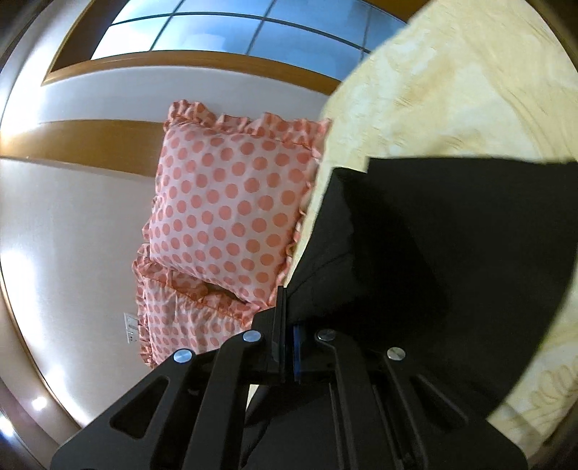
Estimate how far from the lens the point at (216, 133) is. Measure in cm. 43.9 centimetres
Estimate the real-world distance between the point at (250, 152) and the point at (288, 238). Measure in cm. 18.9 centimetres
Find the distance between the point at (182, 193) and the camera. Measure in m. 0.445 metres
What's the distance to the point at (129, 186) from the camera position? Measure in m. 0.556 metres
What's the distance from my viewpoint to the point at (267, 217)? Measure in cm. 42.8 centimetres
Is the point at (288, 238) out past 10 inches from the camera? Yes
